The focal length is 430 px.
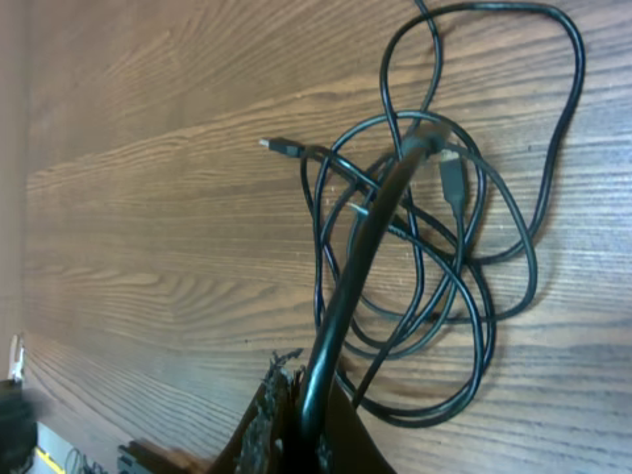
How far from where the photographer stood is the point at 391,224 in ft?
0.940

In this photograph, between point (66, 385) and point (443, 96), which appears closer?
point (443, 96)

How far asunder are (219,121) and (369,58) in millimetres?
175

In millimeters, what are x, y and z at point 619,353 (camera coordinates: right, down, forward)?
(154, 59, 217)

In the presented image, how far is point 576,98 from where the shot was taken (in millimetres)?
231

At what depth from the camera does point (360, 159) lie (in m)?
0.319

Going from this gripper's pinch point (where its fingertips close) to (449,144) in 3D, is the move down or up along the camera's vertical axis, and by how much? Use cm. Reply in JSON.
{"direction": "up", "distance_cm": 9.2}

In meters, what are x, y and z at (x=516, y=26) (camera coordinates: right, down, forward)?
(0.119, -0.124, 0.251)

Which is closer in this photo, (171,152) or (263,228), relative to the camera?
(263,228)

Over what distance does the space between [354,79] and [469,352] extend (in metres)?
0.209

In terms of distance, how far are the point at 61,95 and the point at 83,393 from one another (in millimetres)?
468

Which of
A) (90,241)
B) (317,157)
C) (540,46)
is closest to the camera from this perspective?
(540,46)

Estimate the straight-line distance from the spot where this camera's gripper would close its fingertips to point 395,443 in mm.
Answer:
233

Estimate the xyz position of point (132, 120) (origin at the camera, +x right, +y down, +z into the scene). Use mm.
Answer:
(-232, -147, 535)

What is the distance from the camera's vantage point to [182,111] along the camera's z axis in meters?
0.465

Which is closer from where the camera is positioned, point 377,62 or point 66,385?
point 377,62

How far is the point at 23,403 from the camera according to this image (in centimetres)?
20.0

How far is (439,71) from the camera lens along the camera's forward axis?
279mm

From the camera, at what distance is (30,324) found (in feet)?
2.451

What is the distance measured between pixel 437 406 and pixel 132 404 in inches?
15.82

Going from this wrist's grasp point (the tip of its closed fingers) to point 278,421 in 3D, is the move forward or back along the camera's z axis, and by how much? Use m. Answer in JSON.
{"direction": "back", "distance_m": 0.027}

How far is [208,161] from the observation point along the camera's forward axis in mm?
434

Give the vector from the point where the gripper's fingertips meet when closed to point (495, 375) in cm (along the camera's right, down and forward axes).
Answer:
(10.8, 4.8, 15.9)

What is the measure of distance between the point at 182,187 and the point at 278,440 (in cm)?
43.0

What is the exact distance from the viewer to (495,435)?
253mm

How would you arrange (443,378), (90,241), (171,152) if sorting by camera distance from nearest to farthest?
(443,378) → (171,152) → (90,241)

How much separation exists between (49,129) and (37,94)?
99 mm
